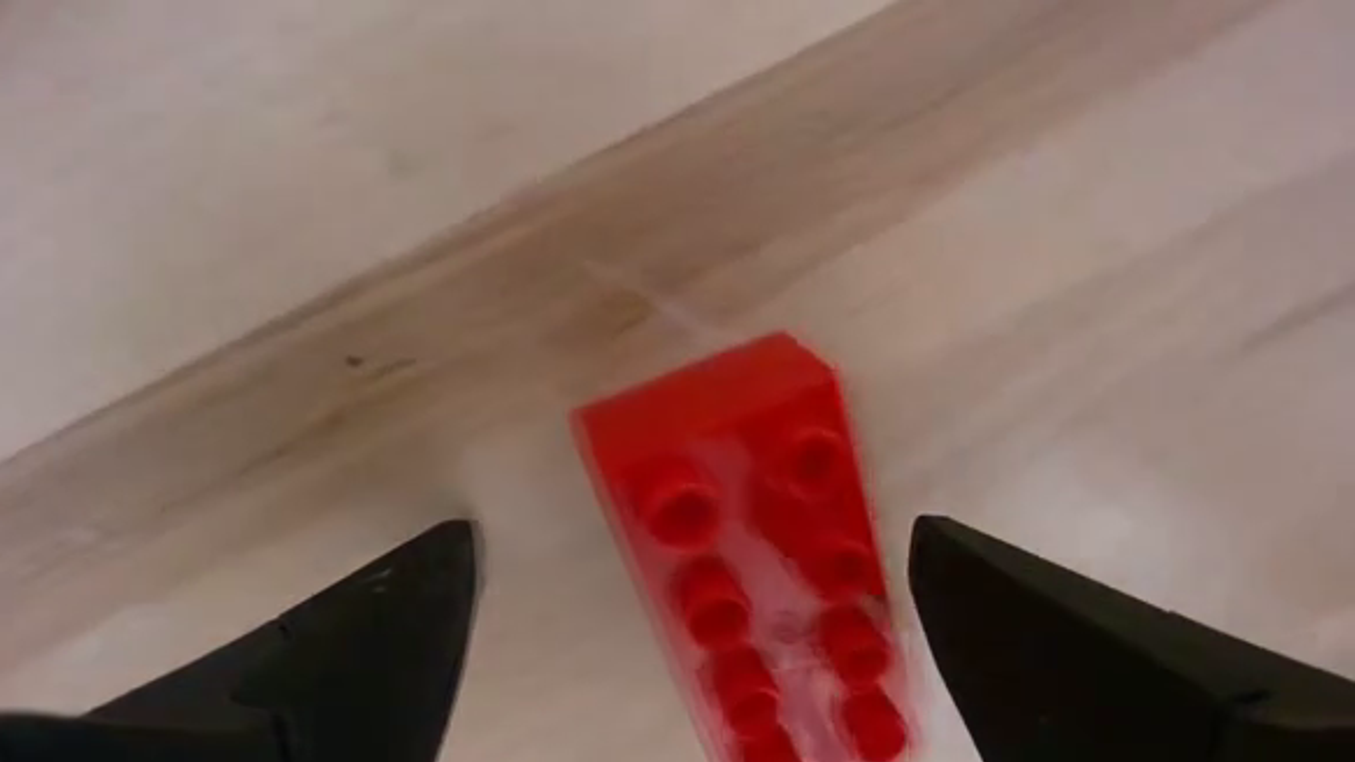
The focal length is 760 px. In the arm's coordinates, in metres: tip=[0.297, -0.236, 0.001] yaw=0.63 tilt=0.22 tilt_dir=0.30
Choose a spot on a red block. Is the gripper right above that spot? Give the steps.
Red block: pixel (751, 558)
Going straight down, the gripper lands at: (686, 557)
Error right in the image ≈ 0.004 m
Error up in the image ≈ 0.008 m
Image right, in the arm's axes = (cos(yaw), sin(yaw)) = (cos(0.63), sin(0.63)) = (0.808, 0.589)
Image up, in the arm's axes = (-sin(yaw), cos(yaw)) = (-0.589, 0.808)
Move = error right × image right + error up × image up = 0.004 × (0.808, 0.589) + 0.008 × (-0.589, 0.808) = (-0.001, 0.009) m
Target = tip + move = (0.297, -0.236) + (-0.001, 0.009) = (0.296, -0.227) m
Distance to move = √((-0.001)² + 0.009²) = 0.009 m
Lined up (within 0.02 m)? 0.009 < 0.02, so yes
